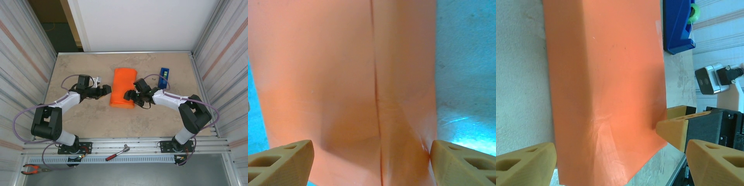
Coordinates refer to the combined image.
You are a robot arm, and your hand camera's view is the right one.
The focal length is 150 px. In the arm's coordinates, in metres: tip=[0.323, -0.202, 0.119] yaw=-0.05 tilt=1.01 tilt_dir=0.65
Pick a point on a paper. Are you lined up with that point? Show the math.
Paper: pixel (605, 78)
Spot straight below the gripper: (544, 130)
Error right in the image ≈ 0.022 m
Error up in the image ≈ 0.052 m
Image right, in the arm's axes = (cos(yaw), sin(yaw)) = (cos(-0.05), sin(-0.05)) = (0.999, -0.050)
Image up, in the arm's axes = (-sin(yaw), cos(yaw)) = (0.050, 0.999)
Move = error right × image right + error up × image up = 0.022 × (0.999, -0.050) + 0.052 × (0.050, 0.999) = (0.025, 0.051) m
New position = tip + move = (0.323, -0.202) + (0.025, 0.051) = (0.348, -0.151) m
Distance to move = √(0.025² + 0.051²) = 0.057 m
Lined up (within 0.02 m)? 0.057 ≥ 0.02, so no
